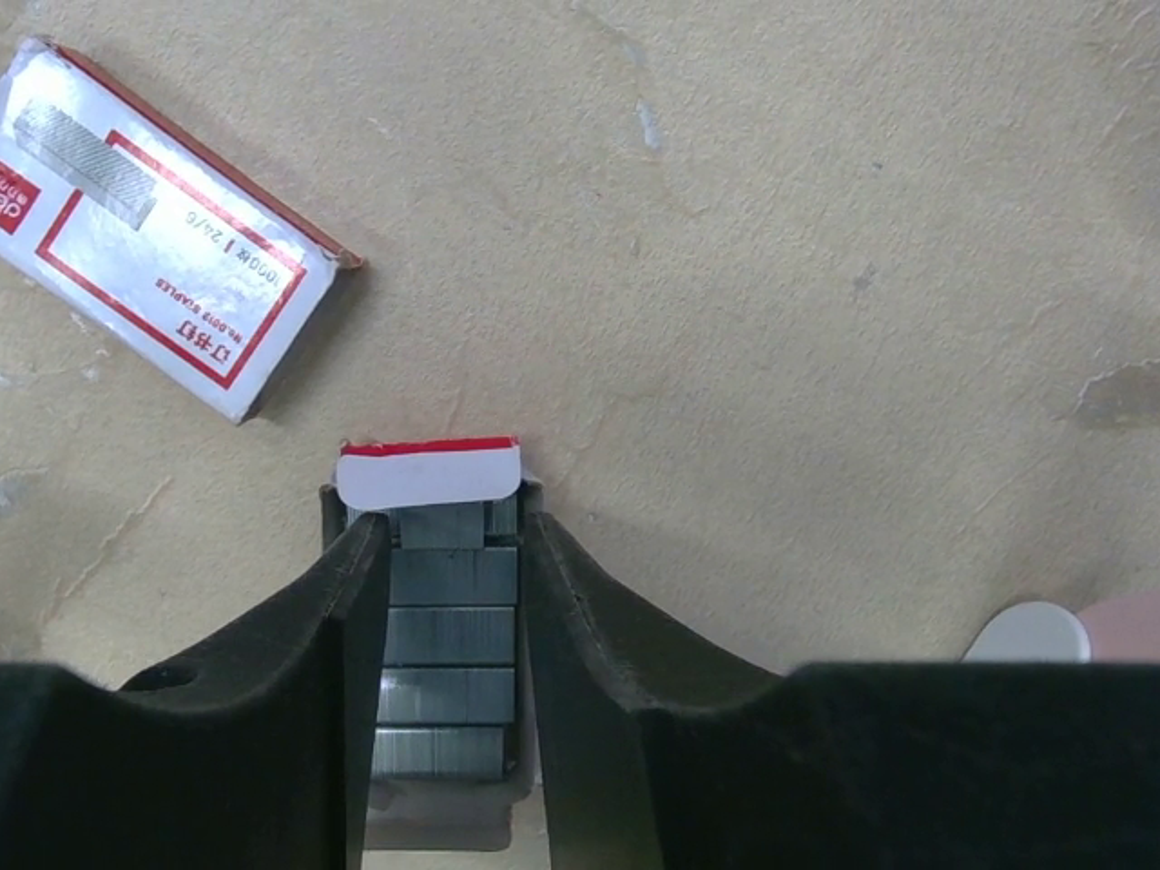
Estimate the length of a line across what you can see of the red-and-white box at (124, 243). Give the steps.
True span: about 3.7 cm
Endpoints: (77, 308), (199, 143)
Span in pixels = sqrt((199 - 77)^2 + (308 - 143)^2) = 205 px
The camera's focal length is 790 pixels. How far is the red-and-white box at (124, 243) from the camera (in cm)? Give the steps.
Depth = focal length * true span / span in pixels = 790 * 3.7 / 205 = 14.3 cm
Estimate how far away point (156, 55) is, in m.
0.152
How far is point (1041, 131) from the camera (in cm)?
15.2
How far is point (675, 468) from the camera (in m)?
0.163
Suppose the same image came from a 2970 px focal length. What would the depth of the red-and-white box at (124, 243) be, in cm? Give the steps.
Depth = focal length * true span / span in pixels = 2970 * 3.7 / 205 = 53.6 cm
